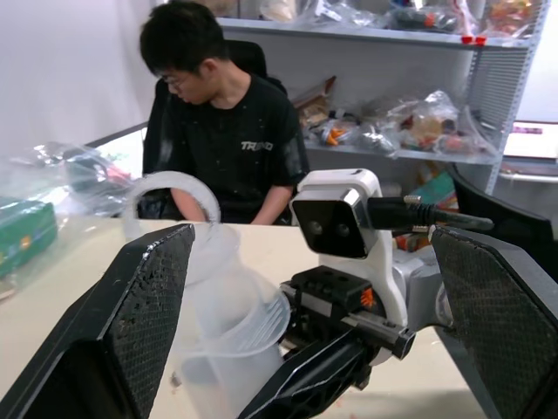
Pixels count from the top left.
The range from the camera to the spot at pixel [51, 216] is 52.3 centimetres.
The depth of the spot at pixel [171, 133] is 103.0 centimetres.
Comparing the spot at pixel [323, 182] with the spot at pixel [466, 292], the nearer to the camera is the spot at pixel [466, 292].
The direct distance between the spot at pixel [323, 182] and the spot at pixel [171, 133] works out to 93.3 centimetres.
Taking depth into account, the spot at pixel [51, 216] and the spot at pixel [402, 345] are 54.8 centimetres apart.
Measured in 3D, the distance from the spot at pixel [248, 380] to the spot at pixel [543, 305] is 10.9 centimetres.
